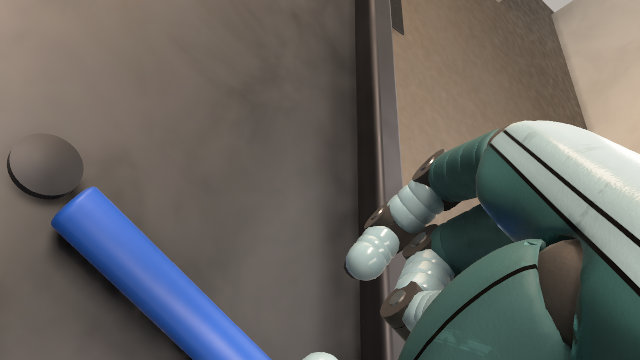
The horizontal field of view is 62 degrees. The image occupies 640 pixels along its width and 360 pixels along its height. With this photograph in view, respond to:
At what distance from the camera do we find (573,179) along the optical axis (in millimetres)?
85

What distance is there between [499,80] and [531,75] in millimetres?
516

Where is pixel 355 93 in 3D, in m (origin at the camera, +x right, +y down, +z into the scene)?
(0.026, -0.064, 0.395)

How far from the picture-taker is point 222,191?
0.906 feet

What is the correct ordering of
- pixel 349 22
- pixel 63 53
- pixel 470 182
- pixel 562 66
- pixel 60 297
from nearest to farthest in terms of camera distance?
pixel 470 182 < pixel 60 297 < pixel 63 53 < pixel 349 22 < pixel 562 66

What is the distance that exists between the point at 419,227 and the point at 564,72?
13.485 feet

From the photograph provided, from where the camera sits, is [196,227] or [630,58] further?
[630,58]

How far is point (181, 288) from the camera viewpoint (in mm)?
214

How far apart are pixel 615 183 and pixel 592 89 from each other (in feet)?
13.449

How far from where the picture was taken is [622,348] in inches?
2.40

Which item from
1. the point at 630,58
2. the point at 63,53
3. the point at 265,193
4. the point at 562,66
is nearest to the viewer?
the point at 63,53

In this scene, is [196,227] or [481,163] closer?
[481,163]

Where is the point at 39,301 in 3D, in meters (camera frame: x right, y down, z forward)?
(-0.104, 0.045, 0.199)

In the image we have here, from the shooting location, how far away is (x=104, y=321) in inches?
8.31

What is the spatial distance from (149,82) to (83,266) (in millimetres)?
104

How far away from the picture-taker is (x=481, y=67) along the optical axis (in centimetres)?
283.7

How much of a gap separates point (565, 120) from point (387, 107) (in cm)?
338.1

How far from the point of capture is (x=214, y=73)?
1.010 feet

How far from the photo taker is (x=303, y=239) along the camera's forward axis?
299 millimetres

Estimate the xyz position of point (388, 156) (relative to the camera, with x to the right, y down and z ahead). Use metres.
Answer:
(0.044, -0.015, 0.347)

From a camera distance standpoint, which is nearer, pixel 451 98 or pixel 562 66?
pixel 451 98

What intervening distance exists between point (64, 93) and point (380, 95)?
0.206m

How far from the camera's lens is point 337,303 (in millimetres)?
296
